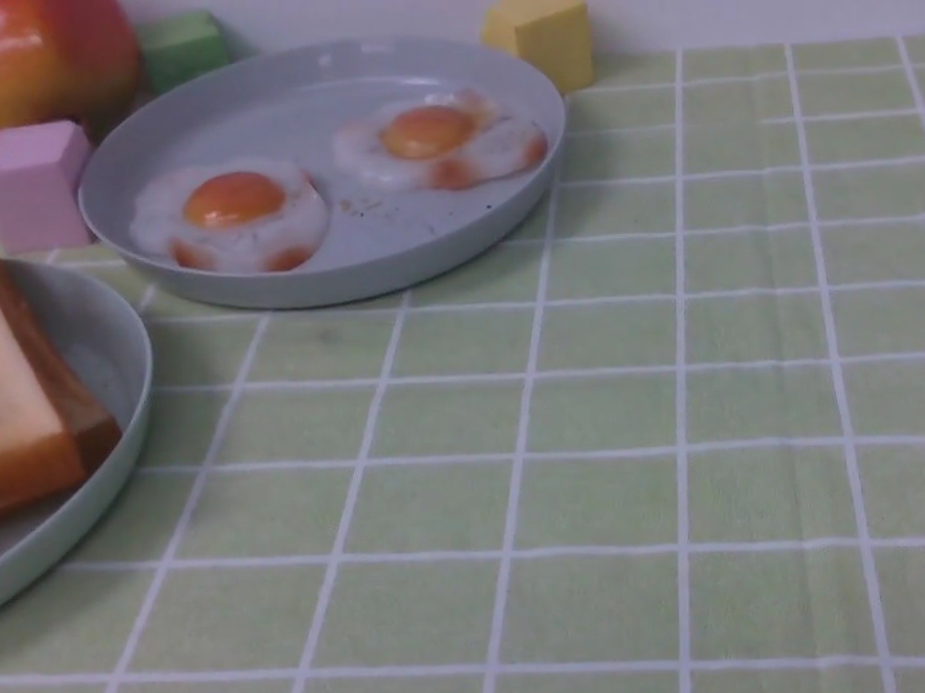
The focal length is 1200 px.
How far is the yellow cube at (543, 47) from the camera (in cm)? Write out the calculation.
Real size ≈ 4.3 cm
Edge pixels: (493, 47), (591, 47)
Size in pixels = 591 − 493 = 98 px
Distance from the camera = focal length × real size ÷ size in pixels = 1200 × 4.3 ÷ 98 = 52.7 cm
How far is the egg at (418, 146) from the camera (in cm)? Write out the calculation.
Real size ≈ 8.5 cm
Edge pixels: (336, 160), (538, 127)
Size in pixels = √((538 − 336)² + (160 − 127)²) = 205 px
Distance from the camera = focal length × real size ÷ size in pixels = 1200 × 8.5 ÷ 205 = 49.8 cm
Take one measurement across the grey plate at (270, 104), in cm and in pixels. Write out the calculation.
Real size ≈ 18.8 cm
Edge pixels: (86, 216), (563, 133)
Size in pixels = √((563 − 86)² + (216 − 133)²) = 484 px
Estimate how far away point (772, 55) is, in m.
0.55
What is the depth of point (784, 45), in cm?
55.2
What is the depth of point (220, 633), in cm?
32.3
